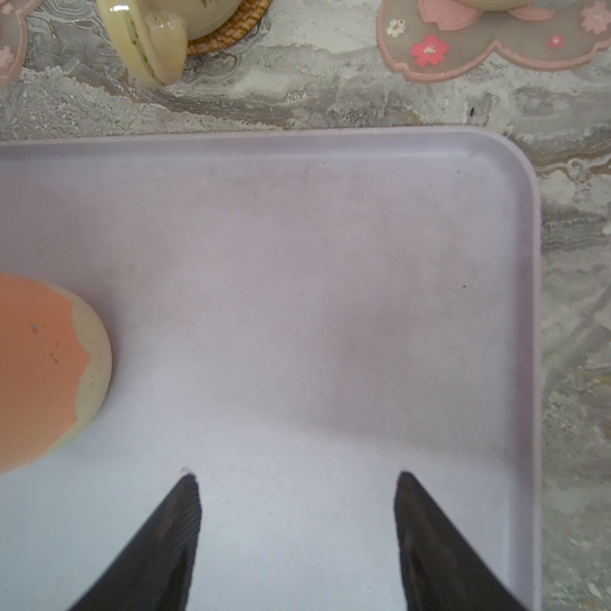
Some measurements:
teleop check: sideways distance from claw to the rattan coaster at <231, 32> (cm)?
4 to the left
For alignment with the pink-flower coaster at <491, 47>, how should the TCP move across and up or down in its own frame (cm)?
10 to the right; 12 up
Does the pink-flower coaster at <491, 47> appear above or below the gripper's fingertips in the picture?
above
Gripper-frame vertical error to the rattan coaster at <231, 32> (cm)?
13 up
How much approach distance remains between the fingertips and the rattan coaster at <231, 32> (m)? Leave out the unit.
0.19
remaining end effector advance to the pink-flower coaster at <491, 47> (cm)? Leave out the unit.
15
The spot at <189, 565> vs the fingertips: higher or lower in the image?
lower
